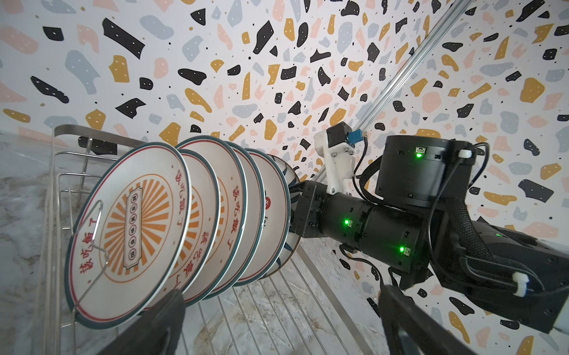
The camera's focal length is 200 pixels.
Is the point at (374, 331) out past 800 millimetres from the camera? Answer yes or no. no
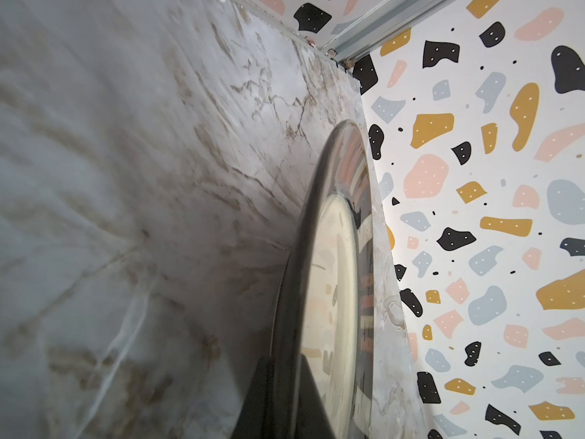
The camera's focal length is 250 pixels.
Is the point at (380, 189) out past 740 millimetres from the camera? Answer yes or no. no
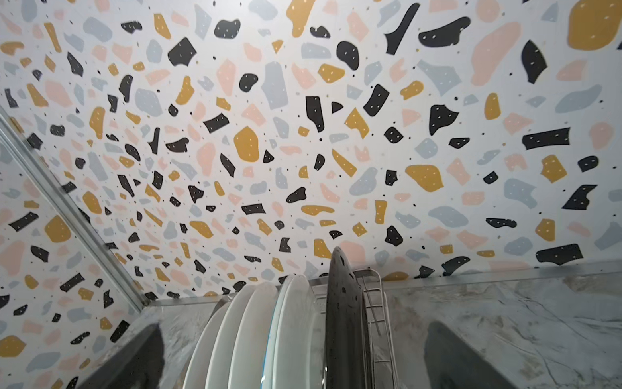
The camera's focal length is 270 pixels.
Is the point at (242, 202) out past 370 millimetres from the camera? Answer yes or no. yes
